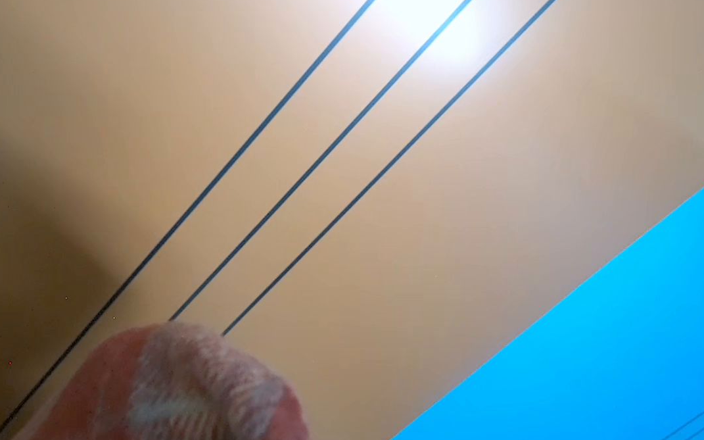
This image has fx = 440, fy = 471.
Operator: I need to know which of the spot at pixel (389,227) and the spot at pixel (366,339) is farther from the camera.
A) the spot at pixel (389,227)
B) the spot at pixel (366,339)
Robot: B
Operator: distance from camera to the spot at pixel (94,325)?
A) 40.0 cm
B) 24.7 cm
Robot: B
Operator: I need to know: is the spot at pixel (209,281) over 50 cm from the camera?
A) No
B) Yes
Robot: A
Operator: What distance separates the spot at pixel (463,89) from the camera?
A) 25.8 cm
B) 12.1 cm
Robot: A
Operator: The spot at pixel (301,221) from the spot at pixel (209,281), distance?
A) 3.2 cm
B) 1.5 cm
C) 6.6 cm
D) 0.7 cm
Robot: C
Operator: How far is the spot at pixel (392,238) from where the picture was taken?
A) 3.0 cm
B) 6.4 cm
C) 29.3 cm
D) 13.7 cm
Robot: C
